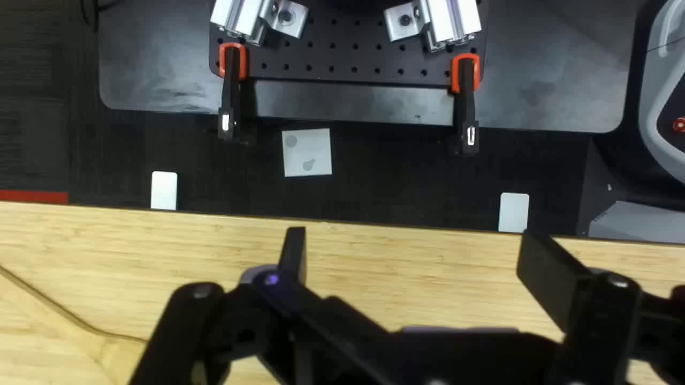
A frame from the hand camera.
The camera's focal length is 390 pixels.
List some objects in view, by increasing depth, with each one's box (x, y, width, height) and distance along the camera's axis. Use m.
1. orange black clamp: [450, 53, 31, 103]; 0.423 m
2. orange black clamp: [218, 42, 30, 100]; 0.428 m
3. black perforated metal plate: [209, 0, 281, 87]; 0.434 m
4. gray plastic device: [639, 0, 46, 184]; 0.890 m
5. white rectangular card: [498, 192, 31, 41]; 1.263 m
6. white square paper: [282, 128, 50, 49]; 1.268 m
7. white rectangular card: [150, 171, 28, 39]; 1.304 m

